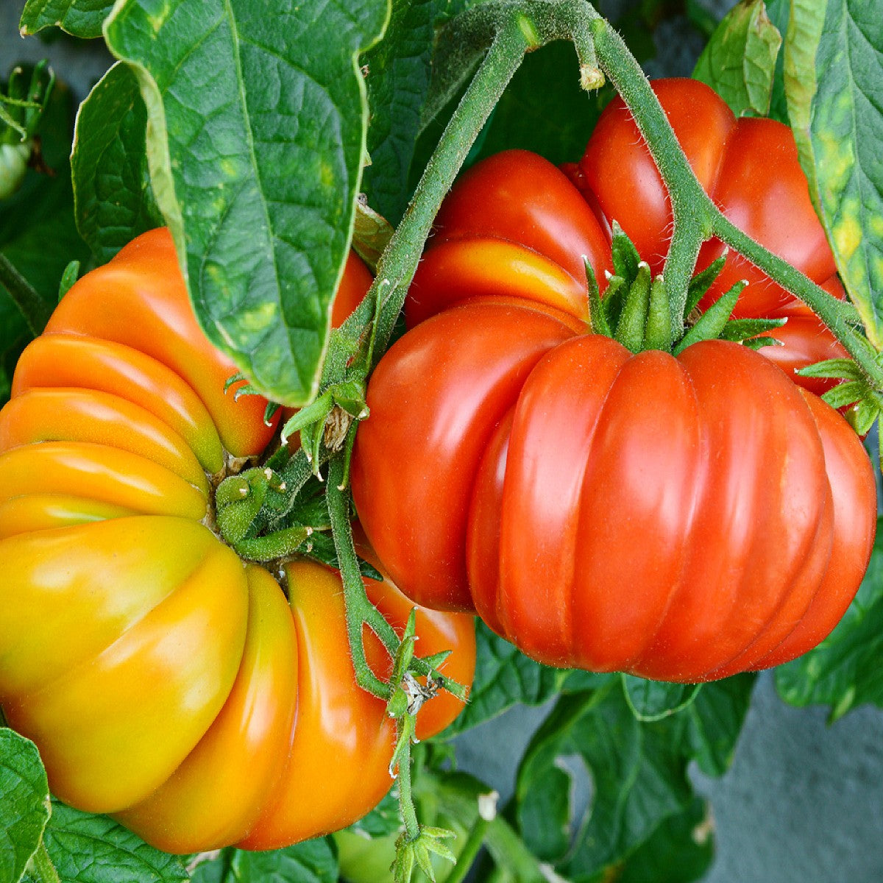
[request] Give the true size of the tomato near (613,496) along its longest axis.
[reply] close to 9.6 cm
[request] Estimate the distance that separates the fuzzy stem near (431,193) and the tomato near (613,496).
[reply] Somewhere around 7.8 cm.
